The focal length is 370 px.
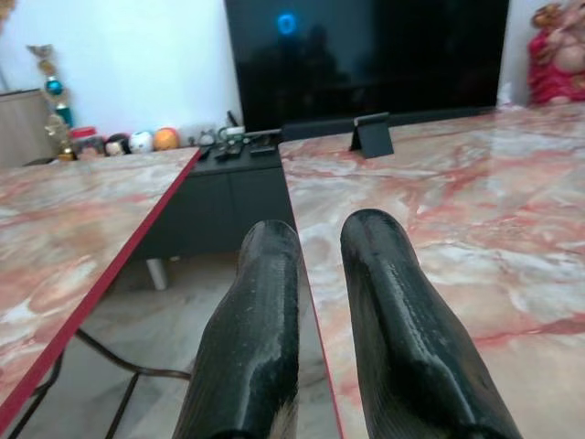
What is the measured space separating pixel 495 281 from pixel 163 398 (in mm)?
1056

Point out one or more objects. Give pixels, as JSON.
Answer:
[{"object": "dark TV", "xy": [366, 55]}]

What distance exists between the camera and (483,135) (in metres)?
0.748

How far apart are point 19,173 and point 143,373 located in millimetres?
630

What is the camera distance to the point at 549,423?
209 millimetres

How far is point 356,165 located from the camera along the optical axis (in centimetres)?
66.2

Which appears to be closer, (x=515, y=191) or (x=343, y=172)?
(x=515, y=191)

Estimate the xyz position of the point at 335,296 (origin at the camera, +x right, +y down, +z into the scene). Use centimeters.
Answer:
(3.6, 7.1, 33.5)

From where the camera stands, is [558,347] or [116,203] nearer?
[558,347]

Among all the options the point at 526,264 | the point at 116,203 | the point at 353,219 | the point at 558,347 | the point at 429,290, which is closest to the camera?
the point at 429,290

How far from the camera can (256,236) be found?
9.7 centimetres

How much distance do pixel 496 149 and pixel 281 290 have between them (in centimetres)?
69.7

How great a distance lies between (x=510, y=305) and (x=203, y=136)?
1427 mm

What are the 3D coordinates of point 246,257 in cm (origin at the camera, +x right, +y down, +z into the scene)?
(-1.2, 0.9, 8.9)

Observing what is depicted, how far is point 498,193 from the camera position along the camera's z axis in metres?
0.487

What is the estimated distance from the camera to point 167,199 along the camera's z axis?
0.657 metres

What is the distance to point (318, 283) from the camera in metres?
0.359

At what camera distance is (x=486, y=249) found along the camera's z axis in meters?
0.372
